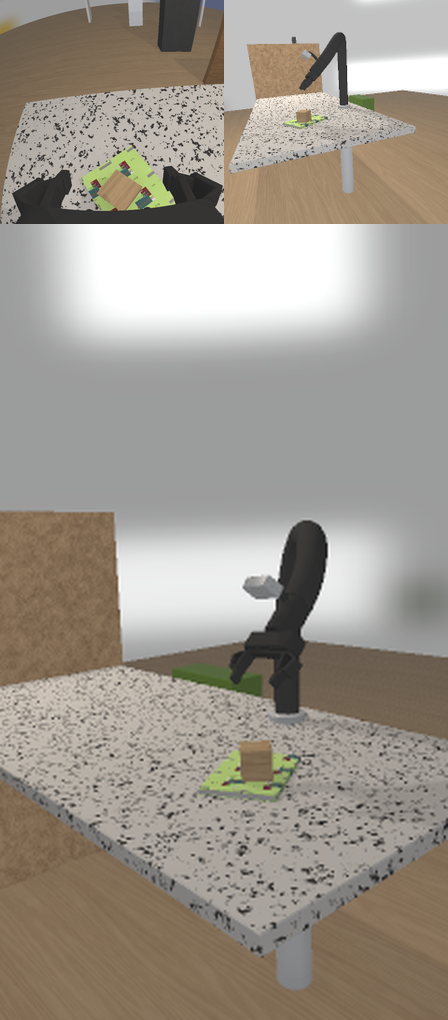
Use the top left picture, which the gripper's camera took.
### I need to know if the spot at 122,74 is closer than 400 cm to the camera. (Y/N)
Y

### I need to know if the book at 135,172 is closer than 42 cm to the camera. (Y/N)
Y

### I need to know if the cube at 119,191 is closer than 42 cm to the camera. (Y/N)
Y

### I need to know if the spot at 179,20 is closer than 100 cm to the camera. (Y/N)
N

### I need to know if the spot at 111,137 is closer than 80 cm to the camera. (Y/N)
Y

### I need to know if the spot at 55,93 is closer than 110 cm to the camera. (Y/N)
N

